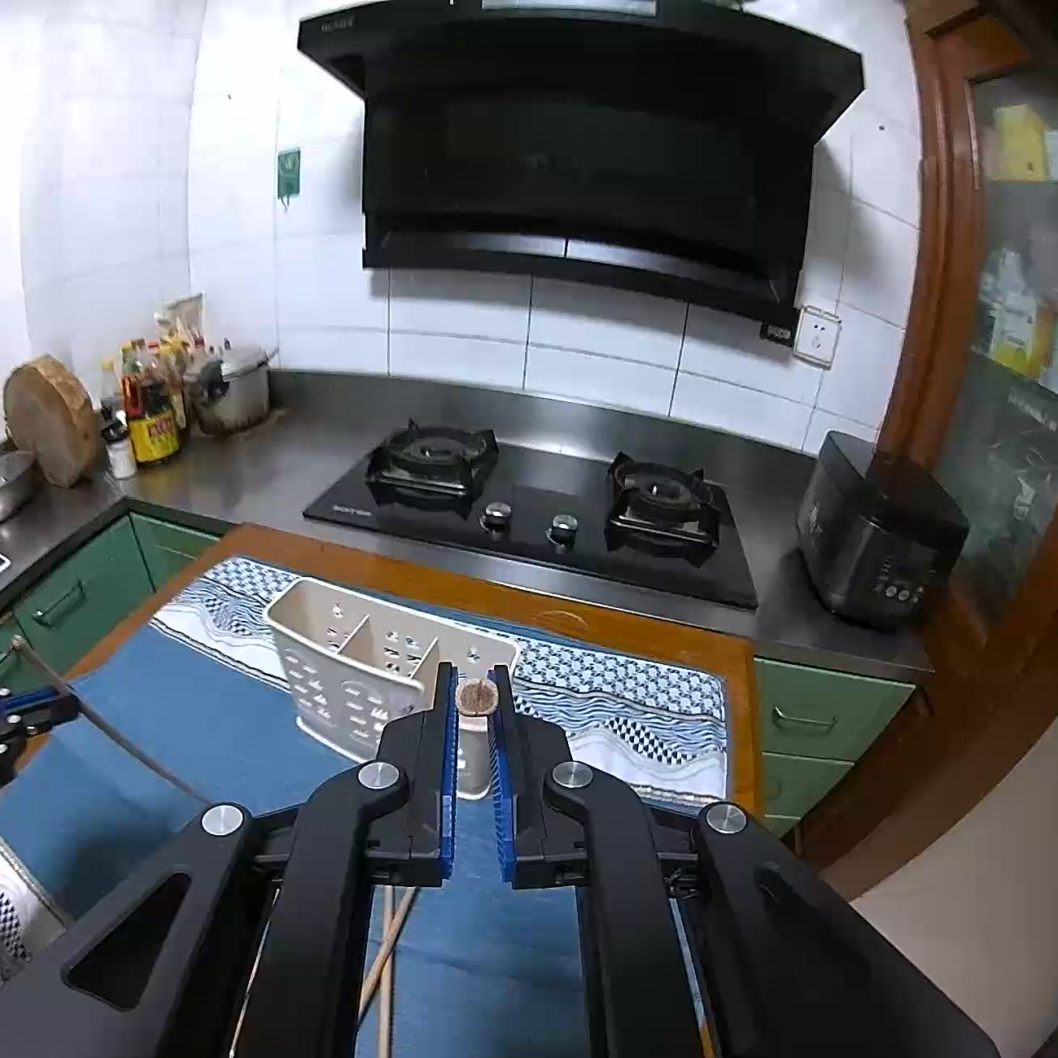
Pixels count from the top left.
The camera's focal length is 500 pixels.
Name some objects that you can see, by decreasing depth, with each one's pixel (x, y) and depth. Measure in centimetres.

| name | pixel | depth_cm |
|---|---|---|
| silver cooking pot | [225, 399] | 104.7 |
| sauce bottle | [153, 431] | 93.3 |
| sauce bottle | [111, 395] | 91.9 |
| black gas stove | [659, 526] | 80.4 |
| white wall socket | [816, 338] | 78.0 |

